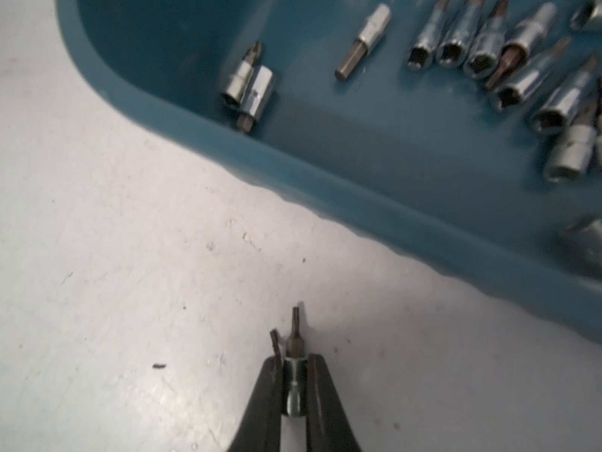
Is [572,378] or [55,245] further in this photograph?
[55,245]

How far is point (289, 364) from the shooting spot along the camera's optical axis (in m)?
0.093

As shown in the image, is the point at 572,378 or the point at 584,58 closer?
the point at 572,378

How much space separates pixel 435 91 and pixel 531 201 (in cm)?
5.8

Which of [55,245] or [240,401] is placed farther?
[55,245]

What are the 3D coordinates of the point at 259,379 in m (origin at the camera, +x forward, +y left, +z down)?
(0.079, 0.013, 0.045)

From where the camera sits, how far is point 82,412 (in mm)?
103

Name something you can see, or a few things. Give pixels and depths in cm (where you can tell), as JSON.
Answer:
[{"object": "desktop", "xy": [99, 243], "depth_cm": 11.7}, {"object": "storage box", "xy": [372, 187]}]

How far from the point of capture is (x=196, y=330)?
0.105 m

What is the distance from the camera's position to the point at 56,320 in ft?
0.366

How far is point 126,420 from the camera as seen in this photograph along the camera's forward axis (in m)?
0.101

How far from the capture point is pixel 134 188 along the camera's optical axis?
0.398 ft

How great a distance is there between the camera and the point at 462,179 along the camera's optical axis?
0.106 meters

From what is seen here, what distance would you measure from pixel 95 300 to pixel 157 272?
0.031 meters

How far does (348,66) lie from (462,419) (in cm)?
13.9

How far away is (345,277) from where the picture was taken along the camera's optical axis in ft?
0.341

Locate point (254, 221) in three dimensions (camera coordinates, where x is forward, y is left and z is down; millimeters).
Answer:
(113, 21, -2)

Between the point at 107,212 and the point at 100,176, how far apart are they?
0.019 metres
